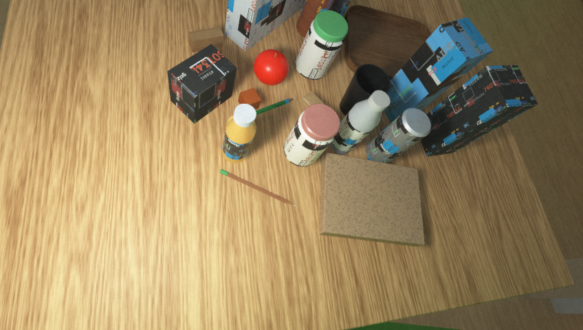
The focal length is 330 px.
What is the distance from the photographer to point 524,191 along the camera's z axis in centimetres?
71.8

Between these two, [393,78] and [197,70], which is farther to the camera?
[393,78]

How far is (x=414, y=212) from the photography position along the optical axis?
59.6 cm

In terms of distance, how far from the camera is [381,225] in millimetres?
569

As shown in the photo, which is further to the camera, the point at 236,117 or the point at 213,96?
the point at 213,96

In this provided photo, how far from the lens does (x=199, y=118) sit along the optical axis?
569 millimetres

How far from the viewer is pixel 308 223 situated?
560mm

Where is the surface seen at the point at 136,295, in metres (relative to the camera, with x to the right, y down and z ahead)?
(-0.213, 0.180, 0.455)

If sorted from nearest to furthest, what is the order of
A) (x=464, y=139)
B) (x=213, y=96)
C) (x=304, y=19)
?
(x=213, y=96), (x=464, y=139), (x=304, y=19)

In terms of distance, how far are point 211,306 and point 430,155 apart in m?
0.500

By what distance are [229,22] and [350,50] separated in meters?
0.270

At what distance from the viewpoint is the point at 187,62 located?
1.687ft

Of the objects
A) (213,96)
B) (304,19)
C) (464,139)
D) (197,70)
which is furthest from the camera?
(304,19)

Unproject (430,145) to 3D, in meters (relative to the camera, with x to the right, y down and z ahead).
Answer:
(0.279, -0.039, 0.668)

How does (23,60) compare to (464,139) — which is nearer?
(23,60)

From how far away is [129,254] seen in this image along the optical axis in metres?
0.472

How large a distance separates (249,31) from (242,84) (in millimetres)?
95

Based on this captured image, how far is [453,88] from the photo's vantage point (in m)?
0.778

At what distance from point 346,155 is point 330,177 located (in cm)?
7.6

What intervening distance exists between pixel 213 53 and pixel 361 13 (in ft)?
1.391

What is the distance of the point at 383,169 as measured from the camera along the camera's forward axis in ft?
2.008

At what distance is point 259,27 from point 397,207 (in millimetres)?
421

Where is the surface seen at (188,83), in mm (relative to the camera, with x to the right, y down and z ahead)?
(-156, -123, 501)
